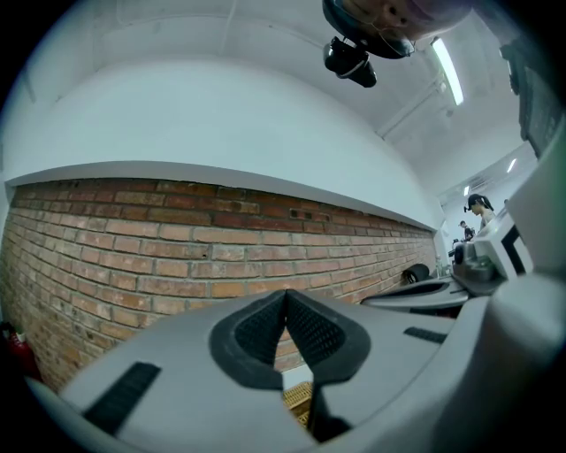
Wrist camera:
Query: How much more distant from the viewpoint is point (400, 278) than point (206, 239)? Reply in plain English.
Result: My estimate is 0.390 meters.
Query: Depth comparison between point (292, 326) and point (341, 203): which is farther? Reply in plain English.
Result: The farther one is point (341, 203).
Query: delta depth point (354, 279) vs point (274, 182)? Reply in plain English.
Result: My estimate is 0.152 meters.
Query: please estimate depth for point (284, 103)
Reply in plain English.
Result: Somewhere near 0.602 meters.
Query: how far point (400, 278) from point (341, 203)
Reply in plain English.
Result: Close to 0.816 meters.
